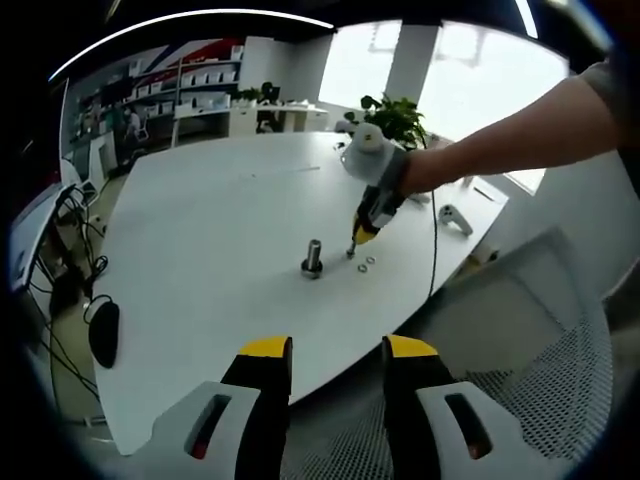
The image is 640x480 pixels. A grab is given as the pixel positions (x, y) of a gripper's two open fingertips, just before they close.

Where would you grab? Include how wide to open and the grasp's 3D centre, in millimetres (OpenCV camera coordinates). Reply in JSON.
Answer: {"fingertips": [[293, 254], [332, 258]], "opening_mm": 65, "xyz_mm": [-32, 21, 342]}

